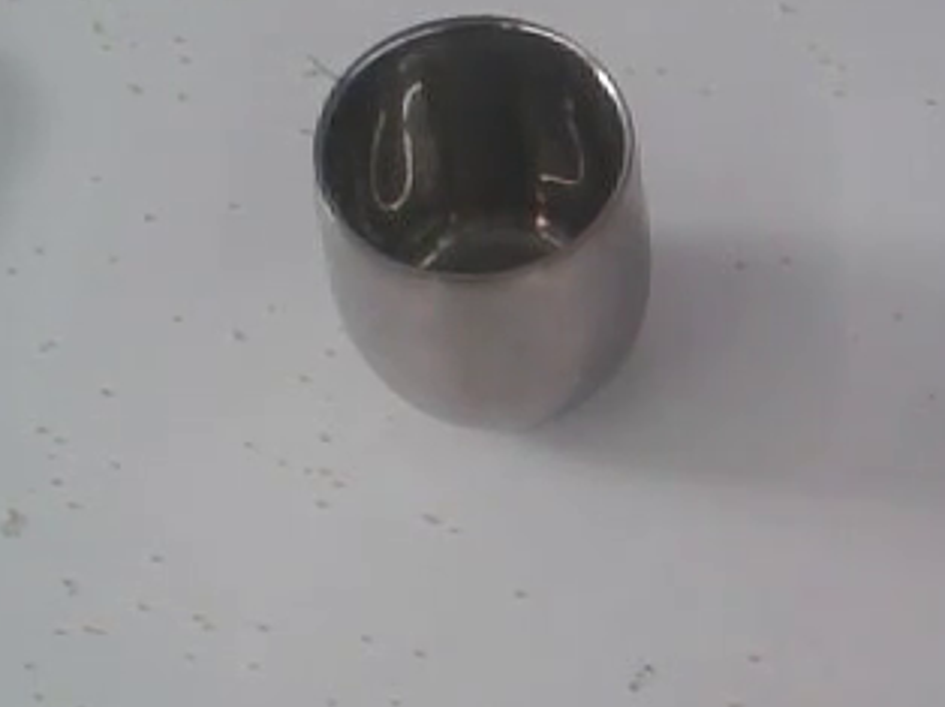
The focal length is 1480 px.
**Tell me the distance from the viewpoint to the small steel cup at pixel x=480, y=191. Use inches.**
14.2 in

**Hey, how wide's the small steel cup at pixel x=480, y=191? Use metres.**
0.067 m

